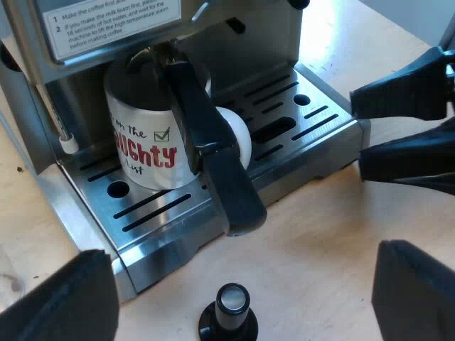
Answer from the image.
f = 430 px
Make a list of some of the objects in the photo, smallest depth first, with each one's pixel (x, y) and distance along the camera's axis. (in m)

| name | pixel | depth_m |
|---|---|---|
| silver espresso machine | [56, 55] | 0.198 |
| black portafilter | [212, 148] | 0.226 |
| black coffee tamper | [230, 317] | 0.308 |
| black portafilter | [423, 89] | 0.323 |
| white mug | [150, 145] | 0.331 |

